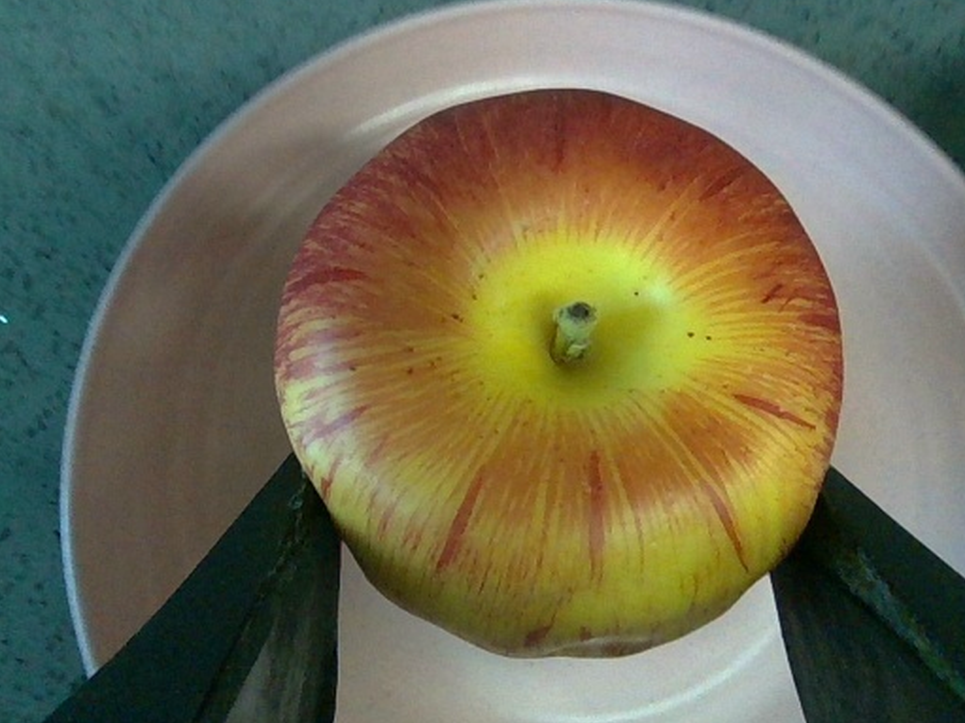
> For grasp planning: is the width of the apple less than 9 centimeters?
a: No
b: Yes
b: Yes
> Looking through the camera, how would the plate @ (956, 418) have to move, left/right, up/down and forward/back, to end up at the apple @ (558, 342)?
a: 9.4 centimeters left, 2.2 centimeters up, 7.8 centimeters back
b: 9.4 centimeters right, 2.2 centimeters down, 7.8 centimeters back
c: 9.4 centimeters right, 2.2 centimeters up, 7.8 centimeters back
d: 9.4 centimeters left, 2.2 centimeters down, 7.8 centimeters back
a: 9.4 centimeters left, 2.2 centimeters up, 7.8 centimeters back
